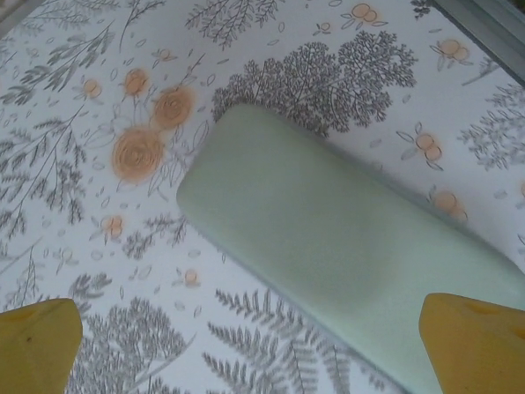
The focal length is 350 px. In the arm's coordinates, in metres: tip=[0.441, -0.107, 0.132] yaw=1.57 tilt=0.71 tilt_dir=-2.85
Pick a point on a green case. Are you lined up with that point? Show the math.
Green case: at (349, 236)
Spot straight below the gripper: (284, 292)
Offset right in the image ≈ 0.031 m
Offset up in the image ≈ 0.024 m
Image right, in the arm's axes = (cos(yaw), sin(yaw)) = (cos(1.57), sin(1.57)) = (0.001, 1.000)
Image up, in the arm's axes = (-sin(yaw), cos(yaw)) = (-1.000, 0.001)
Move = offset right * image right + offset up * image up = 0.031 * (0.001, 1.000) + 0.024 * (-1.000, 0.001) = (-0.024, 0.031) m
Target = tip + move = (0.441, -0.107) + (-0.024, 0.031) = (0.417, -0.076) m
Length of the move = sqrt((-0.024)^2 + 0.031^2) = 0.039 m
Lined up (within 0.02 m)? 0.039 >= 0.02, so no
